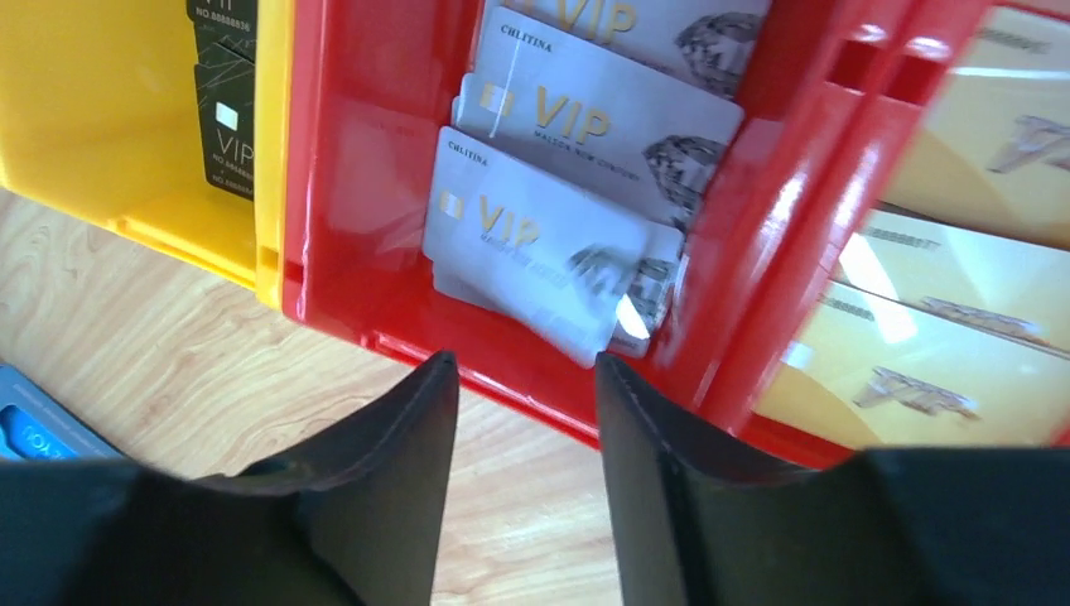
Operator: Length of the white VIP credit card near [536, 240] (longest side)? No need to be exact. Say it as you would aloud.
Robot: eight centimetres
